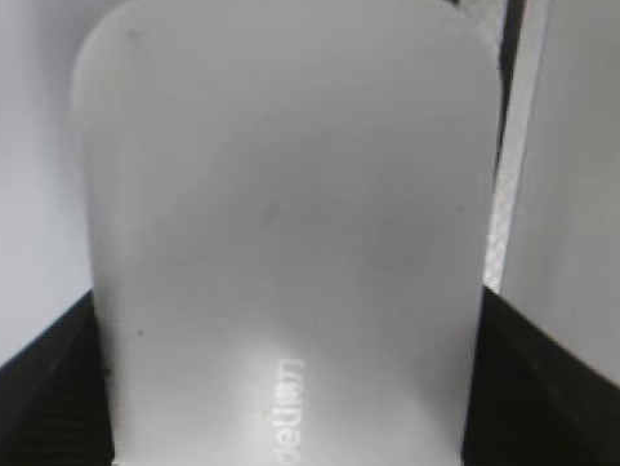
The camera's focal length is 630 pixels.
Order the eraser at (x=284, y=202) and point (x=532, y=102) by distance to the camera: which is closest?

the eraser at (x=284, y=202)

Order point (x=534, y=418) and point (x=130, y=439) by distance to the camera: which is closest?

point (x=534, y=418)

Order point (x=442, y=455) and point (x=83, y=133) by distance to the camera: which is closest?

point (x=83, y=133)

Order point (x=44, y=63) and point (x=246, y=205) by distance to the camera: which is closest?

point (x=246, y=205)

